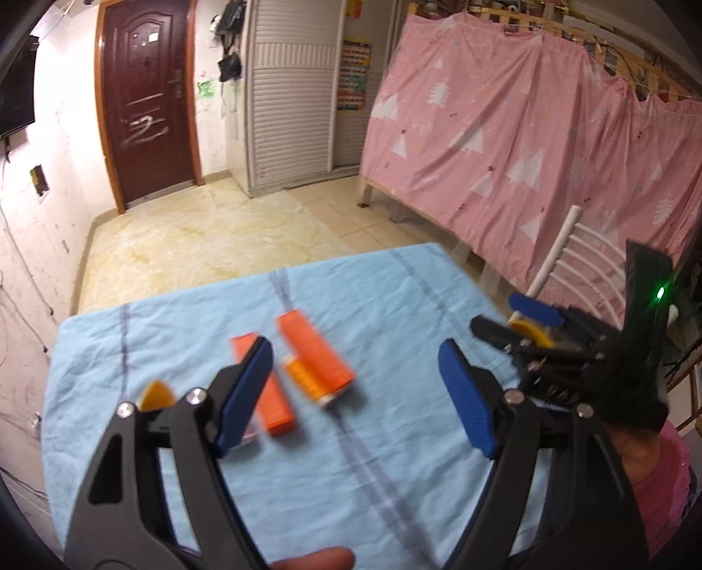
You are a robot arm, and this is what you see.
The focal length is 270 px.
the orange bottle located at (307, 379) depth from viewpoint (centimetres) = 21.0
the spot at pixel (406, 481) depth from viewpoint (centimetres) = 16.3
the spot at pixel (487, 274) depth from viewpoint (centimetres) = 132.7
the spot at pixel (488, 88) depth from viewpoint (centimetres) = 102.5
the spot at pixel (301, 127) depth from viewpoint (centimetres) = 186.3
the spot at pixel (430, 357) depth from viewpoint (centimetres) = 25.7
